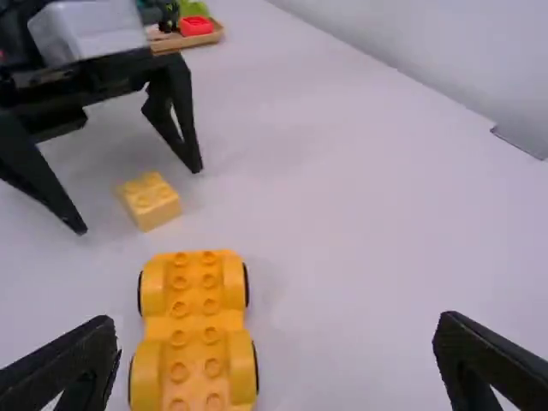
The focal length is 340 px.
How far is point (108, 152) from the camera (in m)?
0.292
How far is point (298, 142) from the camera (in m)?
0.334
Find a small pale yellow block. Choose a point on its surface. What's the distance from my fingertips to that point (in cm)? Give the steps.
Where the fingertips would meet: at (277, 332), depth: about 9.5 cm
Small pale yellow block: at (149, 199), depth: about 23.5 cm
Ahead = object depth - fingertip depth = 23.5 - 9.5 = 14.0 cm
Right of the fingertips: about -8.9 cm
Down from the fingertips: about -4.2 cm
Total distance = sqrt(ahead^2 + right^2 + down^2) = sqrt(14.0^2 + (-8.9)^2 + (-4.2)^2) = 17.1 cm
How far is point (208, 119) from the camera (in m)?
0.343
